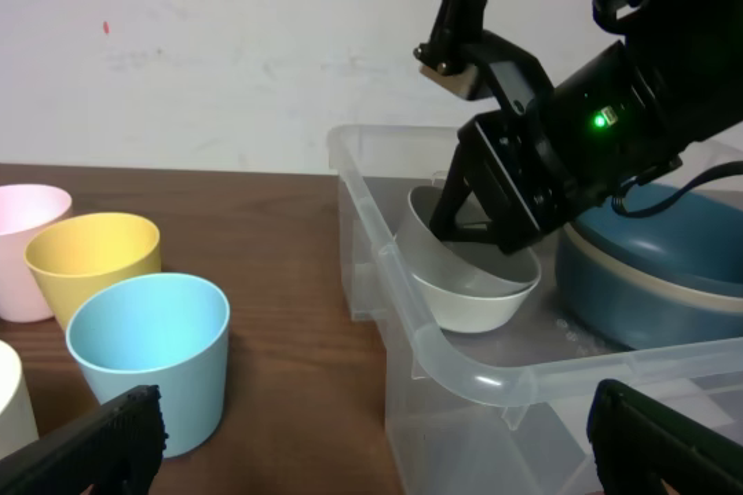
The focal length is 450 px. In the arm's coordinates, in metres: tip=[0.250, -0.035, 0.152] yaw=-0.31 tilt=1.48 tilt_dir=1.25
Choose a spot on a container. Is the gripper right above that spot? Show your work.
Container: at (489, 391)
Going straight down, the gripper lands: below the image
Gap right in the image ≈ 0.045 m
Gap up in the image ≈ 0.039 m
Image right, in the arm's axes = (cos(yaw), sin(yaw)) = (cos(-0.31), sin(-0.31)) = (0.952, -0.305)
Image up, in the arm's axes = (-sin(yaw), cos(yaw)) = (0.305, 0.952)
Move = gap right × image right + gap up × image up = 0.045 × (0.952, -0.305) + 0.039 × (0.305, 0.952) = (0.055, 0.023) m
Goal = tip + move = (0.250, -0.035) + (0.055, 0.023) = (0.305, -0.012) m
Length of the move = √(0.055² + 0.023²) = 0.060 m
Lined up (within 0.02 m)? 0.060 ≥ 0.02, so no
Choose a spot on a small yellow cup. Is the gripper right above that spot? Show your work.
Small yellow cup: at (94, 249)
Going straight down, the gripper lands: below the image
Gap right in the image ≈ -0.182 m
Gap up in the image ≈ 0.203 m
Image right, in the arm's axes = (cos(yaw), sin(yaw)) = (cos(-0.31), sin(-0.31)) = (0.952, -0.305)
Image up, in the arm's axes = (-sin(yaw), cos(yaw)) = (0.305, 0.952)
Move = gap right × image right + gap up × image up = -0.182 × (0.952, -0.305) + 0.203 × (0.305, 0.952) = (-0.111, 0.249) m
Goal = tip + move = (0.250, -0.035) + (-0.111, 0.249) = (0.139, 0.214) m
Length of the move = √((-0.111)² + 0.249²) = 0.273 m
Lined up (within 0.02 m)? 0.273 ≥ 0.02, so no
